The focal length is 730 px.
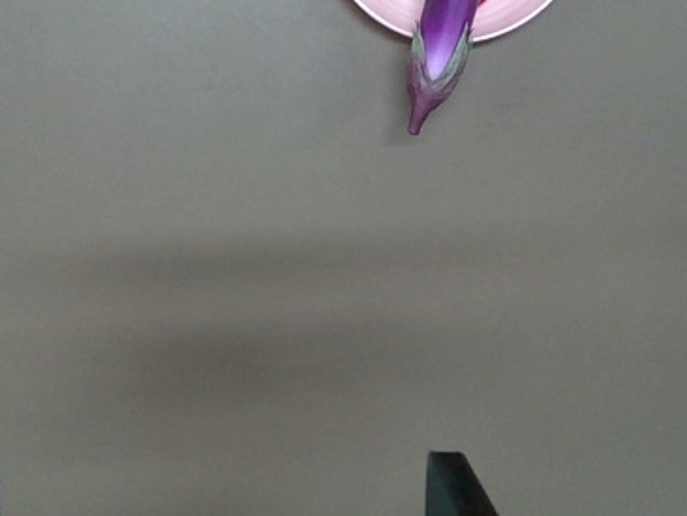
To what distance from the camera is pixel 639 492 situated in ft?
2.145

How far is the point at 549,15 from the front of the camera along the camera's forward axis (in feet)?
1.812

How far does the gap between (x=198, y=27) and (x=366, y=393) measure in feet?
1.050

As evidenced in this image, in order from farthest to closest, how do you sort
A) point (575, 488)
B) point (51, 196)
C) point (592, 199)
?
1. point (575, 488)
2. point (592, 199)
3. point (51, 196)

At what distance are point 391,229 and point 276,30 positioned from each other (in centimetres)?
17.7

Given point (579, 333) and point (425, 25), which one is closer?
point (425, 25)

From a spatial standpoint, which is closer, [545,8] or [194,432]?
[545,8]

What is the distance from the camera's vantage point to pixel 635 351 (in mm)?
623

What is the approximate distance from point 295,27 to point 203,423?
1.069 feet

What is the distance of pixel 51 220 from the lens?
1.801 ft

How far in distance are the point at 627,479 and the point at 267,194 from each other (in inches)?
15.10

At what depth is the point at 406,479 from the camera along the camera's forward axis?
0.631 m

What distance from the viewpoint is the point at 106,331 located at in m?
0.575

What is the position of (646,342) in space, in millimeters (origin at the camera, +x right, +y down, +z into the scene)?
(241, 66, 623)

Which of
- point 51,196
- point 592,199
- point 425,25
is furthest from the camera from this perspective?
point 592,199

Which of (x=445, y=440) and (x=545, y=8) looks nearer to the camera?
(x=545, y=8)

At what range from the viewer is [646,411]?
63.7 cm

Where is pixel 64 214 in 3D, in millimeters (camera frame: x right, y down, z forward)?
(-218, -33, 549)

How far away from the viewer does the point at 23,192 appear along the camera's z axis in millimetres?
541

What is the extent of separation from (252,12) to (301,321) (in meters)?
0.245

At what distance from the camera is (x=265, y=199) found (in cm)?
56.3

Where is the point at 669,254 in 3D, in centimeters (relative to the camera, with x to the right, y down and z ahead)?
(25.5, -0.5, 60.6)

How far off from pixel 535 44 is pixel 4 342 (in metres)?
0.479
